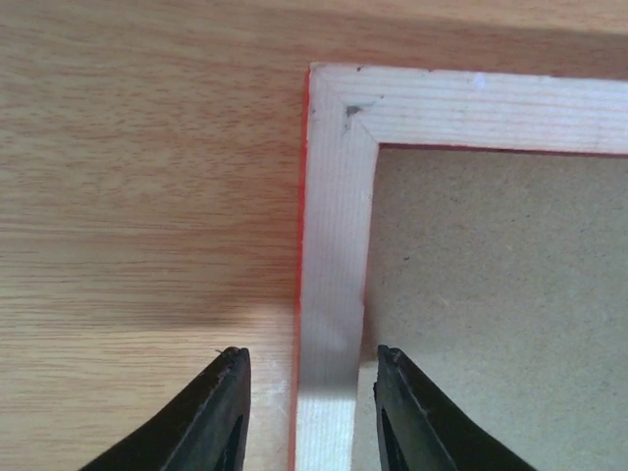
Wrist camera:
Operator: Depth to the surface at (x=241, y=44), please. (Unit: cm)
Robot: ~9.4 centimeters.
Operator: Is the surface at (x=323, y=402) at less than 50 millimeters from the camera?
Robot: No.
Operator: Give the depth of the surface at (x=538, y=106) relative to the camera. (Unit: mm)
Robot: ~93 millimeters.
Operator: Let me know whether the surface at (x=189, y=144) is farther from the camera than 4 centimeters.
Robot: Yes.
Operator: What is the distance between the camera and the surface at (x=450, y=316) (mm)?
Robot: ~111 millimeters.
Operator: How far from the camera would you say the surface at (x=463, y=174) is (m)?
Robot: ~0.103 meters.
